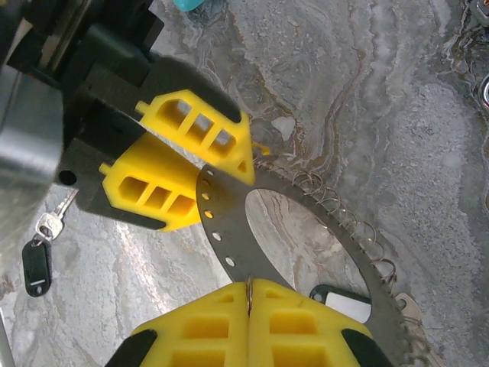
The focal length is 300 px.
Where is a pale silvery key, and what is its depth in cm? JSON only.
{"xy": [50, 225], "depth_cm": 26.5}
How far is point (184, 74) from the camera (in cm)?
10.6
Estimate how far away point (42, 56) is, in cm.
10.1
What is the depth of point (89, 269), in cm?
24.9
